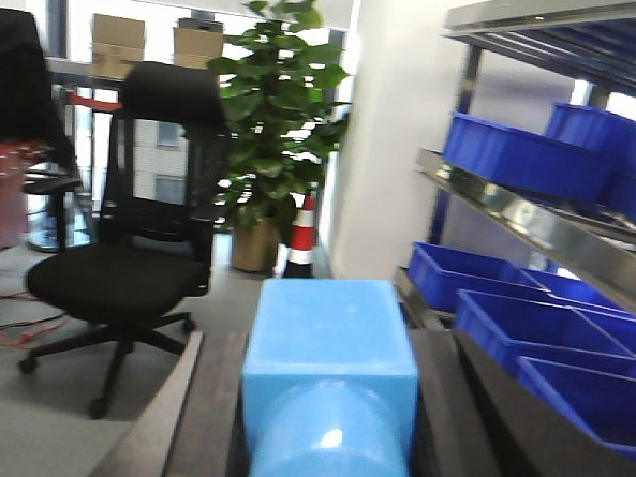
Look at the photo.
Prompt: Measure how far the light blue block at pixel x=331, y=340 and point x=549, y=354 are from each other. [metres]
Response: Approx. 1.55 meters.

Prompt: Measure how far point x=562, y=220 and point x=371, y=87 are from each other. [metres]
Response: Approx. 1.20 meters.

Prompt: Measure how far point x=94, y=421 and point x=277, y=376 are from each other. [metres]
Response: Approx. 1.75 meters.

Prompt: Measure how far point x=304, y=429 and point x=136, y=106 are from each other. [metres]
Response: Approx. 2.00 meters.

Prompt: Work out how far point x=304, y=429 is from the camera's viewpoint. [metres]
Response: Approx. 0.08 meters.

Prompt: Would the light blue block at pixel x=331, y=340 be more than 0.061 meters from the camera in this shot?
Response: Yes.

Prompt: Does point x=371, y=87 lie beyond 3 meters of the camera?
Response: No.

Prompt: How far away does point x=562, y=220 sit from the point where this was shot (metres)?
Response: Approx. 1.20 meters.

